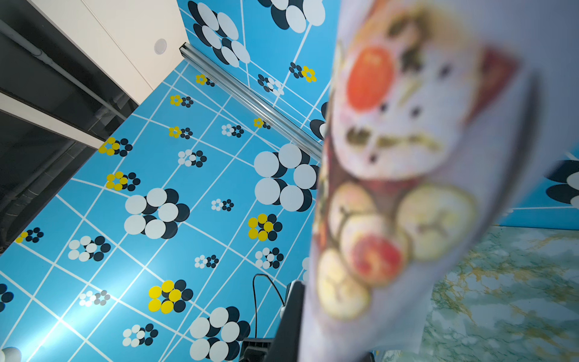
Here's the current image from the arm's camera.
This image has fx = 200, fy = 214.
### Find which of pixel (249, 157) and pixel (367, 336) lies farther from the camera. Reply in plain English.
When pixel (249, 157) and pixel (367, 336) are compared by camera distance, the farther is pixel (249, 157).

### At what distance from the camera does pixel (221, 315) appear? No need to be exact. Reply in plain English.
From the viewpoint of this photo, pixel (221, 315) is 550 mm away.

### depth of pixel (502, 348)
No need to be exact. Reply in plain English.
Pixel (502, 348) lies at roughly 373 mm from the camera.

### How far does the camera sit from pixel (298, 48)? No need to be exact. Reply in plain English.
The estimated depth of pixel (298, 48) from the camera is 394 mm.

